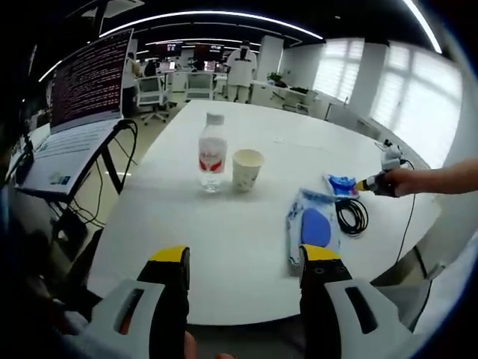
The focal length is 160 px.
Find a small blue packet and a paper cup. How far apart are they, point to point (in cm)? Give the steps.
Small blue packet: pixel (341, 185), depth ≈ 43.0 cm
Paper cup: pixel (246, 169), depth ≈ 32.3 cm
Offset in the image plane ≈ 30.3 cm
Depth offset = 43.0 - 32.3 = 10.7 cm
Distance = √(offset in the image plane² + depth offset²) = √(30.3² + 10.7²) = 32.1 cm
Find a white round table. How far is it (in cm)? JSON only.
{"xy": [187, 224], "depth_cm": 28.2}
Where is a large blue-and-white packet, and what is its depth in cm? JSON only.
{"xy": [309, 230], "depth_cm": 30.1}
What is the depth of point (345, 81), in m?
2.694
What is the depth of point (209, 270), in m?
0.222
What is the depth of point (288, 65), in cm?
530.5
